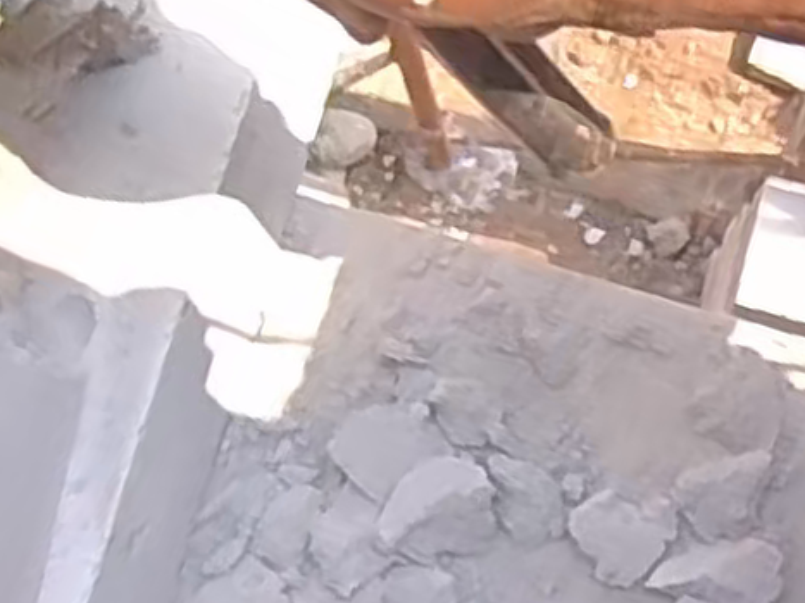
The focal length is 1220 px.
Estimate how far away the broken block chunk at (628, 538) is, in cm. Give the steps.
Edge pixels: (566, 529), (677, 529)
Actual size ≈ 4.9 cm
Apparent size = 677 − 566 = 111 px
Distance = focal length × actual size ÷ apparent size = 1220 × 4.9 ÷ 111 = 53.9 cm
